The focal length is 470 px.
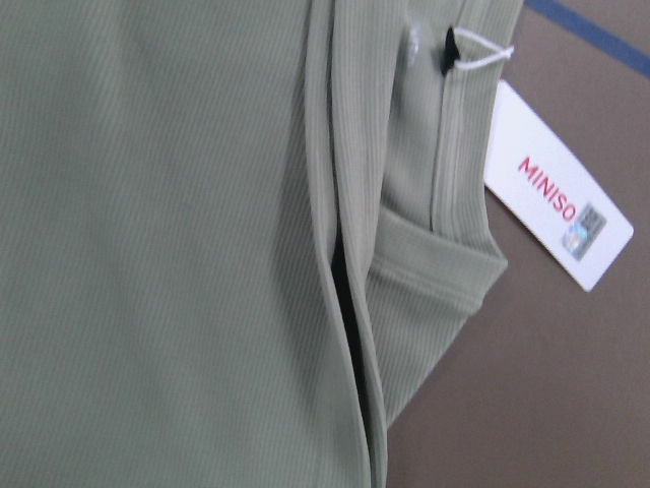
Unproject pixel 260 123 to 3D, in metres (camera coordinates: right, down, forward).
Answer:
(-0.026, -0.048, 0.189)

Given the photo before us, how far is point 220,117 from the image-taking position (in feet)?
0.608

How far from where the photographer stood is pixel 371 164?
0.642 ft

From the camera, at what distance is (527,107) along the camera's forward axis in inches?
8.36

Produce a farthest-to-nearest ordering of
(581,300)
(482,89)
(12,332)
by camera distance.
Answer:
(581,300) → (482,89) → (12,332)

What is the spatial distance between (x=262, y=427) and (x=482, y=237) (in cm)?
12.2

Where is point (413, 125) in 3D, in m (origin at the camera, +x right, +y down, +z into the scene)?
(0.038, -0.050, 0.202)

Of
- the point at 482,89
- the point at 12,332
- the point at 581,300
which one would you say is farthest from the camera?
the point at 581,300

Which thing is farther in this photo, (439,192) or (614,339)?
(614,339)

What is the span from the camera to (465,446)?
0.209m

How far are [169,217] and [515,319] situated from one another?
0.515 ft

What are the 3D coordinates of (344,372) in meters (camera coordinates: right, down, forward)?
(0.008, 0.053, 0.191)

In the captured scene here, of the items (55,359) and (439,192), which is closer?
(55,359)

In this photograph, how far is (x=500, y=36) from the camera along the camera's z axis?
7.73 inches

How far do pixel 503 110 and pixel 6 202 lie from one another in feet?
0.668

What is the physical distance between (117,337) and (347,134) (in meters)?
0.120

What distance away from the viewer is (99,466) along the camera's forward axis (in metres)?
0.172

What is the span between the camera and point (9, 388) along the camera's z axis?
168 mm

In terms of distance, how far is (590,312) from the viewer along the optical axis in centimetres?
22.3

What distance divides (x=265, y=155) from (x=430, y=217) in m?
0.075

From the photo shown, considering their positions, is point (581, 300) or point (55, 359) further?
point (581, 300)

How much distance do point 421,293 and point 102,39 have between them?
0.161 m

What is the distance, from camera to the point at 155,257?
178 millimetres
